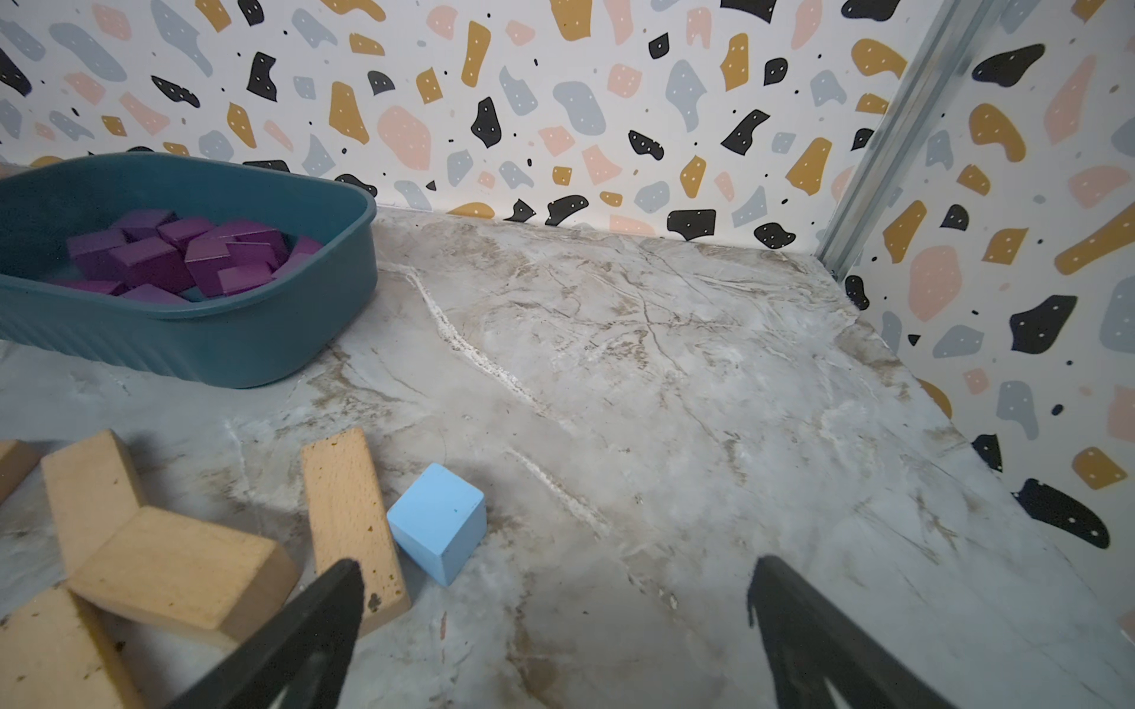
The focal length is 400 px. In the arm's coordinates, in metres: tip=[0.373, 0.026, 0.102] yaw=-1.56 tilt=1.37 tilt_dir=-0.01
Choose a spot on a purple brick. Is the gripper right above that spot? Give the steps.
Purple brick: pixel (148, 259)
Going straight down, the gripper lands at: (542, 692)
Offset right in the image ≈ -0.283 m
Offset up in the image ≈ 0.206 m
Image right, in the arm's axes = (cos(yaw), sin(yaw)) = (cos(-1.56), sin(-1.56)) = (0.011, -1.000)
Image up, in the arm's axes = (-sin(yaw), cos(yaw)) = (1.000, 0.011)
Move = offset right × image right + offset up × image up = -0.283 × (0.011, -1.000) + 0.206 × (1.000, 0.011) = (0.203, 0.285) m
Goal = tip + move = (0.373, 0.026) + (0.203, 0.285) = (0.576, 0.311) m
Distance to move = √(0.203² + 0.285²) = 0.350 m
Lined up (within 0.02 m)? 0.350 ≥ 0.02, so no
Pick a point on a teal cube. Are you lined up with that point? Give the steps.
Teal cube: pixel (435, 518)
Going straight down, the gripper lands at: (542, 692)
Offset right in the image ≈ -0.047 m
Offset up in the image ≈ 0.045 m
Image right, in the arm's axes = (cos(yaw), sin(yaw)) = (cos(-1.56), sin(-1.56)) = (0.011, -1.000)
Image up, in the arm's axes = (-sin(yaw), cos(yaw)) = (1.000, 0.011)
Move = offset right × image right + offset up × image up = -0.047 × (0.011, -1.000) + 0.045 × (1.000, 0.011) = (0.044, 0.047) m
Goal = tip + move = (0.373, 0.026) + (0.044, 0.047) = (0.417, 0.073) m
Distance to move = √(0.044² + 0.047²) = 0.064 m
Lined up (within 0.02 m)? 0.064 ≥ 0.02, so no
